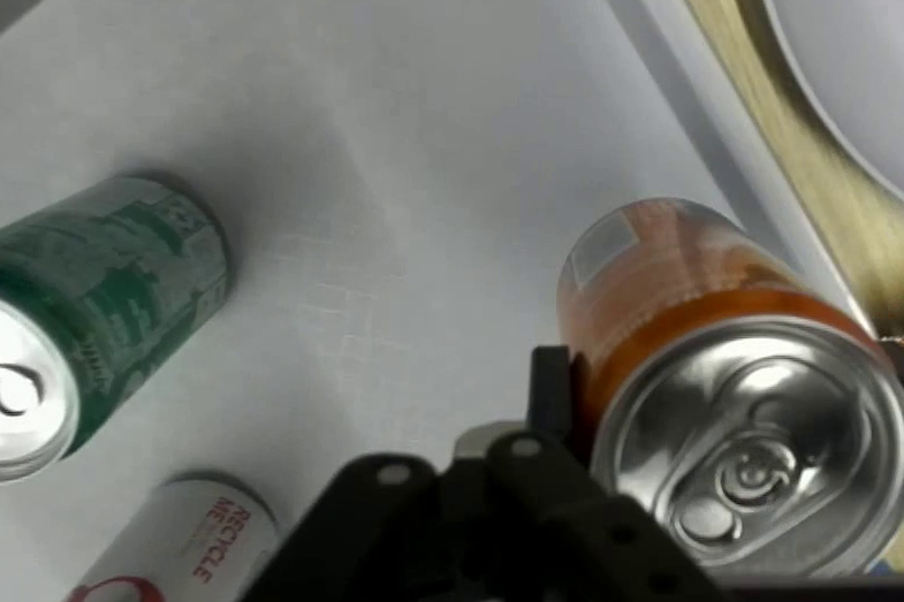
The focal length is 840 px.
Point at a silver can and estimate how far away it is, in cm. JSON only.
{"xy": [758, 437], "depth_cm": 14.0}
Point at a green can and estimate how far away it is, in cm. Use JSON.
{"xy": [21, 330], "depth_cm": 19.4}
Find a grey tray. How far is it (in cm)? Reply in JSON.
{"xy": [415, 71], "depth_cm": 27.2}
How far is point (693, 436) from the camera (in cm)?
14.0
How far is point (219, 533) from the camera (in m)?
0.303
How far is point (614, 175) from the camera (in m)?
0.283
